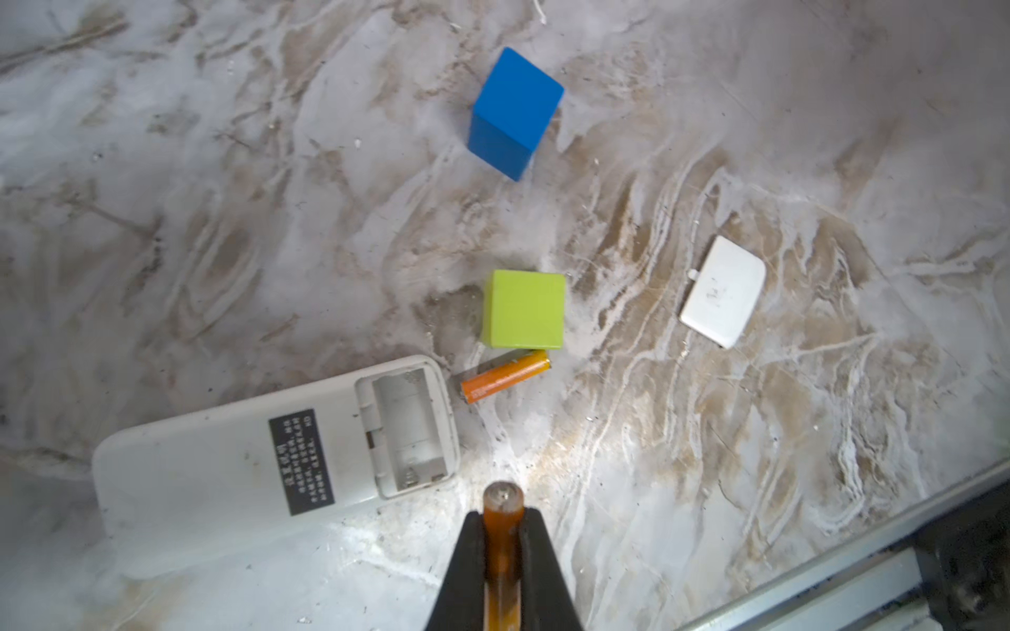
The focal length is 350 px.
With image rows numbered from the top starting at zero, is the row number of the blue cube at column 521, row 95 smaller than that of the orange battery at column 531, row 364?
yes
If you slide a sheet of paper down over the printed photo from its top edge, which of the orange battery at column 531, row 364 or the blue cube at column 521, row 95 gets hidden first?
the blue cube
